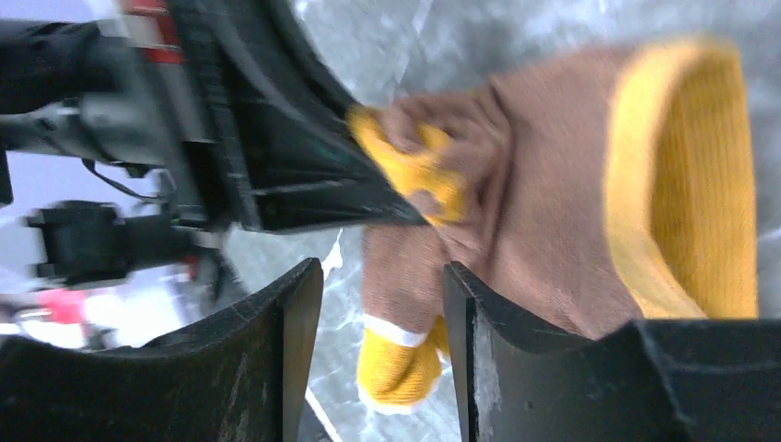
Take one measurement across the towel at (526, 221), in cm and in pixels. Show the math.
Actual size ≈ 14.7 cm
Edges: (364, 264), (752, 162)
Size in the image = √((752 − 364)² + (264 − 162)²) = 401 px
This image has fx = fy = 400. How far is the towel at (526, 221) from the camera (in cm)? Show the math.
Depth = focal length × actual size / size in the image = 400 × 14.7 / 401 = 14.7 cm
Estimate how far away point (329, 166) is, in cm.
16.9
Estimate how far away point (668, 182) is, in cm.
12.4
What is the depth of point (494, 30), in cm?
17.3
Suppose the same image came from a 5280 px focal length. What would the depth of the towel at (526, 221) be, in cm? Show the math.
Depth = focal length × actual size / size in the image = 5280 × 14.7 / 401 = 193.6 cm
